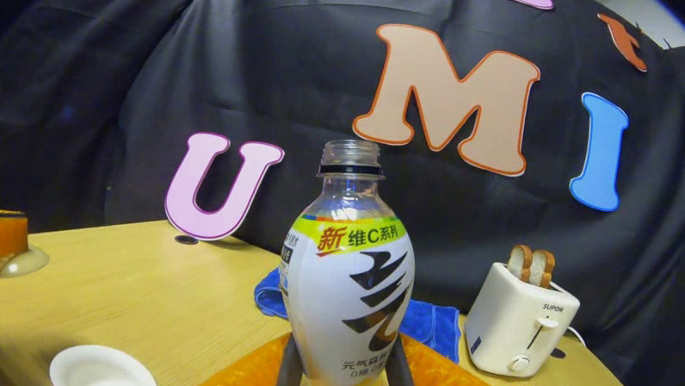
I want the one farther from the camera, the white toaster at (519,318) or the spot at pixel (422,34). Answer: the spot at pixel (422,34)
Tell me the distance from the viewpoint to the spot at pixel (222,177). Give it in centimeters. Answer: It's roughly 66.0 centimeters from the lens.
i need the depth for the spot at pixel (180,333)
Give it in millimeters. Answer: Roughly 230 millimeters from the viewpoint.
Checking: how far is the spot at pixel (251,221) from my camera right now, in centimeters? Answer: Close to 64.5 centimeters.
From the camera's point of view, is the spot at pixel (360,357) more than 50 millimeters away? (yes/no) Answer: Yes.
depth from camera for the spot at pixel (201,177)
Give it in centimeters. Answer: 63.9 centimeters.
